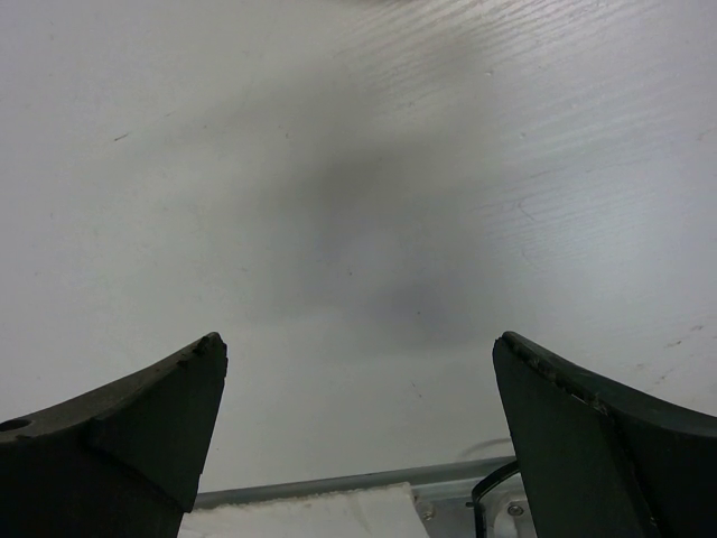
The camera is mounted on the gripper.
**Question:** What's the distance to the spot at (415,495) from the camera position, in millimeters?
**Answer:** 317 mm.

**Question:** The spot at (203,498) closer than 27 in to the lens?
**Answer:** Yes.

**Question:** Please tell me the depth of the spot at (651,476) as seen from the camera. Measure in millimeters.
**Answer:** 68 mm.

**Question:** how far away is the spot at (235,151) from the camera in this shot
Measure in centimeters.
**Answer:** 22.9 cm.

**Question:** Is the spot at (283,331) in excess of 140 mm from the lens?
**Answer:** Yes.

